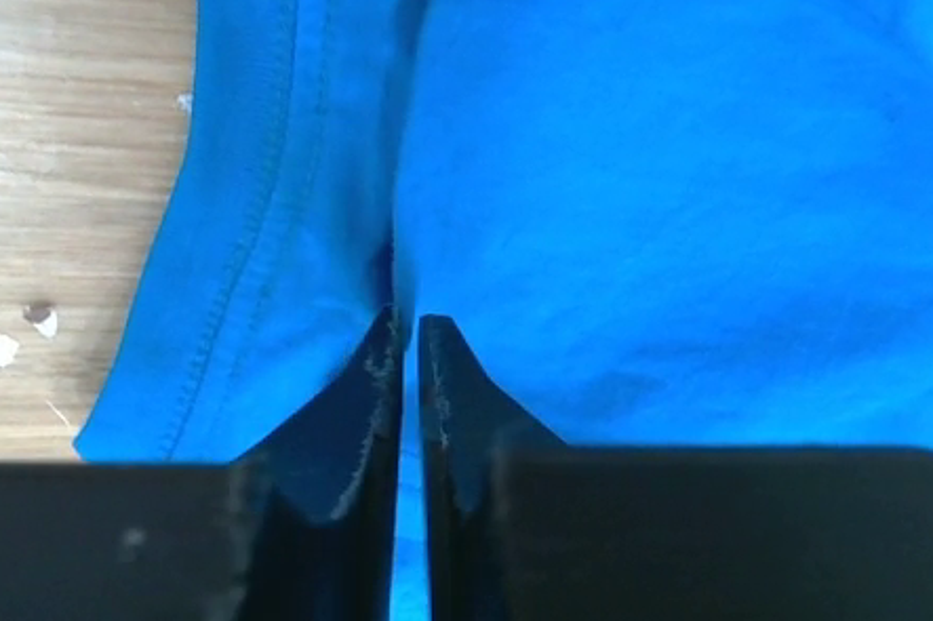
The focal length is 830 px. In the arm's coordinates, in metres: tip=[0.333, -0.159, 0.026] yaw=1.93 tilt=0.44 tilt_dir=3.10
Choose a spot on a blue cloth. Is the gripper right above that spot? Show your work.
Blue cloth: at (691, 30)
Where the gripper would land: (409, 312)
Offset right in the picture ≈ 0.047 m
Offset up in the picture ≈ 0.052 m
Picture right, in the arm's axes = (cos(yaw), sin(yaw)) = (cos(1.93), sin(1.93)) = (-0.352, 0.936)
Picture up, in the arm's axes = (-sin(yaw), cos(yaw)) = (-0.936, -0.352)
Move = offset right × picture right + offset up × picture up = 0.047 × (-0.352, 0.936) + 0.052 × (-0.936, -0.352) = (-0.065, 0.026) m
Goal = tip + move = (0.333, -0.159) + (-0.065, 0.026) = (0.268, -0.133) m
Distance to move = √((-0.065)² + 0.026²) = 0.070 m
Lined up (within 0.02 m)? 0.070 ≥ 0.02, so no
